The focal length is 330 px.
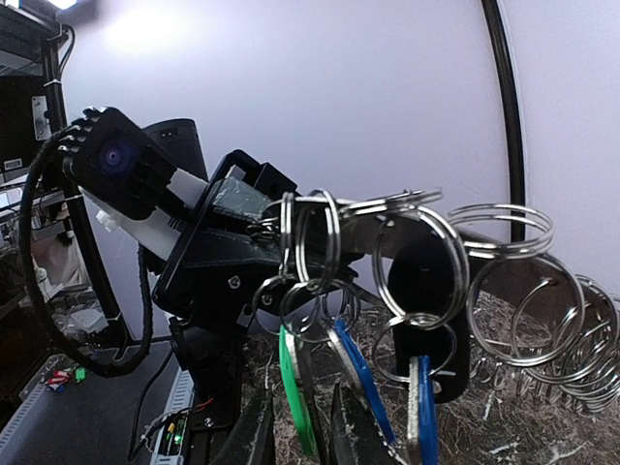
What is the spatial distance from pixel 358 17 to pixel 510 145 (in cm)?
47.6

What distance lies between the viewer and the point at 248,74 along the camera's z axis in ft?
1.94

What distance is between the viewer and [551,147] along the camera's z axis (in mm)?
581

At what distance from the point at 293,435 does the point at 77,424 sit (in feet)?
1.26

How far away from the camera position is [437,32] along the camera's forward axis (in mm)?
619

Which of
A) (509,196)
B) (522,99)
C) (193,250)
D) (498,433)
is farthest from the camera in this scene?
(509,196)

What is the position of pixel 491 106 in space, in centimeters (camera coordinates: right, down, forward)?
(46.6, -31.1, 67.9)

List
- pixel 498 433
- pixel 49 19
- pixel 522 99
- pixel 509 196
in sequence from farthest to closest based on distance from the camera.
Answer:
1. pixel 509 196
2. pixel 522 99
3. pixel 49 19
4. pixel 498 433

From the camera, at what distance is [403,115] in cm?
65.7

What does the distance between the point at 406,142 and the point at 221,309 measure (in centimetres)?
61.5

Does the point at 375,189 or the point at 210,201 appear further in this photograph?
the point at 375,189

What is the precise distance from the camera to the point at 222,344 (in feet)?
1.49

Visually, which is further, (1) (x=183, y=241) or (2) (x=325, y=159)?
(2) (x=325, y=159)

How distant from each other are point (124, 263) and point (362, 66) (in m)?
0.65

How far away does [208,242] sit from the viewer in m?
0.15

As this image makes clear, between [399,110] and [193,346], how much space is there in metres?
0.60

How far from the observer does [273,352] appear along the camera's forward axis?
0.59 m

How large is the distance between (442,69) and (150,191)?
725 mm

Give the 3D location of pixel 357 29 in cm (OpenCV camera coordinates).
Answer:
(11.9, -42.5, 59.7)

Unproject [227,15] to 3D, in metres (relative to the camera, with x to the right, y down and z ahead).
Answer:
(-0.147, -0.436, 0.554)

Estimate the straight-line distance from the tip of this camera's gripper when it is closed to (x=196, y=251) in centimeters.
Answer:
9.1

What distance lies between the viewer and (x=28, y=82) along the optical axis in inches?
21.86

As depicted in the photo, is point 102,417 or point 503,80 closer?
point 102,417

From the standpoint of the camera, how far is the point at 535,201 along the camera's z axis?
67.6 centimetres

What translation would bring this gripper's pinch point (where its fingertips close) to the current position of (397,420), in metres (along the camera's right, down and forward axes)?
(0.128, 0.197, 0.287)

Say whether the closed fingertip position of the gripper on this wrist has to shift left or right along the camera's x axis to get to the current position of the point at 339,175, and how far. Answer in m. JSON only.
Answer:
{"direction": "right", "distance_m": 0.079}

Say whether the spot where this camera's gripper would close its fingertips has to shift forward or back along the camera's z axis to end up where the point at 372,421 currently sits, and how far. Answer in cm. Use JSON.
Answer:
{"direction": "back", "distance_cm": 2.0}
